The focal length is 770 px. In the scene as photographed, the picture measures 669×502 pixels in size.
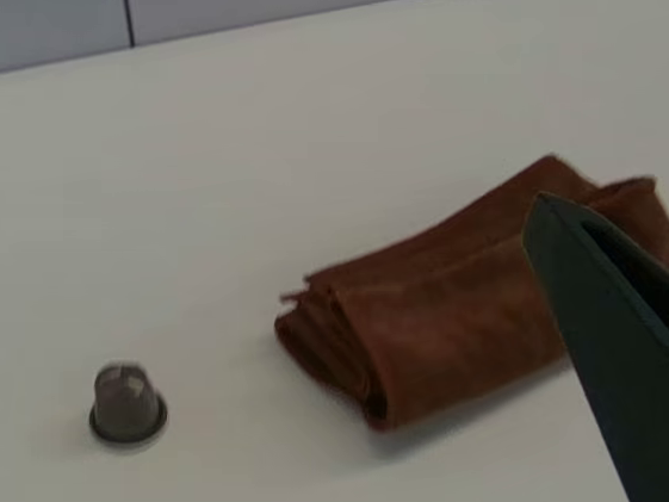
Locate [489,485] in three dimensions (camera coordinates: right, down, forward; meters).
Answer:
(0.060, 0.094, 0.324)

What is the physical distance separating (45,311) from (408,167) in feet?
0.770

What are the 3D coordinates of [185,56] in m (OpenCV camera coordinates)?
(-0.118, -0.154, 0.597)

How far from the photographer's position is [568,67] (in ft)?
1.903

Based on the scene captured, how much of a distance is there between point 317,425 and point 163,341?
0.089 meters

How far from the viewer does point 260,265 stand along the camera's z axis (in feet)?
1.370

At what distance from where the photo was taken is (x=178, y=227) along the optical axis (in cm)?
44.1

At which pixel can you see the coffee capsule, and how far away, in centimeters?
(127, 406), 32.2 centimeters

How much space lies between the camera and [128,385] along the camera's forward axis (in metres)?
0.320

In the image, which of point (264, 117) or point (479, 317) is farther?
point (264, 117)

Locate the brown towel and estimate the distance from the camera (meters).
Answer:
[476,303], 0.356 meters

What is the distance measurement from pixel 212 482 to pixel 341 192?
20.6 centimetres

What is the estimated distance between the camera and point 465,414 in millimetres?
350

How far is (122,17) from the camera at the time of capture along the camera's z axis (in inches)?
23.01

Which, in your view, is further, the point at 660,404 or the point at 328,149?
the point at 328,149

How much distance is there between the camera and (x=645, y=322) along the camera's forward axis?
0.098 m

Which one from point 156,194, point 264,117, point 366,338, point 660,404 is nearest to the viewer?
point 660,404

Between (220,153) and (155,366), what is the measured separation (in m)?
0.182

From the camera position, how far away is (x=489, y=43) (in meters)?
0.607
